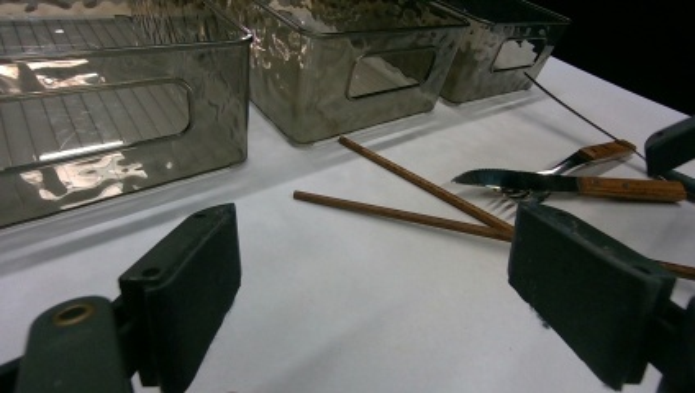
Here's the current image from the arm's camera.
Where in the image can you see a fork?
column 595, row 156

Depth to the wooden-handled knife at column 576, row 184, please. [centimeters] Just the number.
25.6

